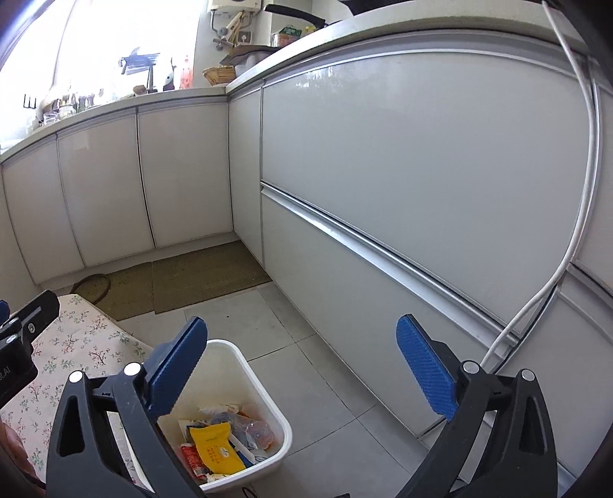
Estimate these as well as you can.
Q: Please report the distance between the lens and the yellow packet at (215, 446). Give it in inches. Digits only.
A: 11.6
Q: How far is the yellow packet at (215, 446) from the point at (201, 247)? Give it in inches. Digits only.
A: 38.0
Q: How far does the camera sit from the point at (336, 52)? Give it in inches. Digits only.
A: 11.9
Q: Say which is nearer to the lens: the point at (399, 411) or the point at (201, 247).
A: point at (399, 411)
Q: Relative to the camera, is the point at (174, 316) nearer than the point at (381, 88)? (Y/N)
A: N.
